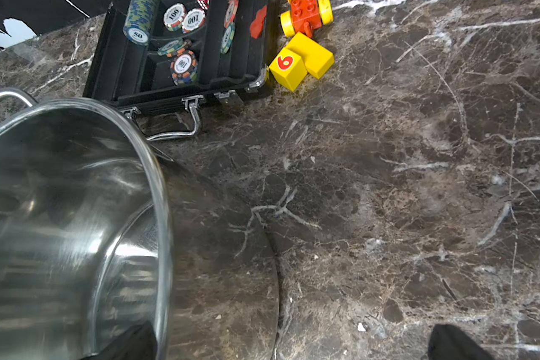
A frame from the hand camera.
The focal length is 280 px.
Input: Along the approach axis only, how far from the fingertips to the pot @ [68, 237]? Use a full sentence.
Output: Moving straight along its axis, the tool tip reaches the level of the pot @ [68, 237] after 6.8 in.
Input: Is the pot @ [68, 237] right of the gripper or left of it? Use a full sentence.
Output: Horizontally, the pot @ [68, 237] is offset from the gripper to the left.
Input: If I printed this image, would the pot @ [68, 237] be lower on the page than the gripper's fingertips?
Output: No.
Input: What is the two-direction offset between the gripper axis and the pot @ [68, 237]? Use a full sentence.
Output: To line the gripper up with the pot @ [68, 237] in its own frame, it should move 9.1 in to the left and 3.9 in down.
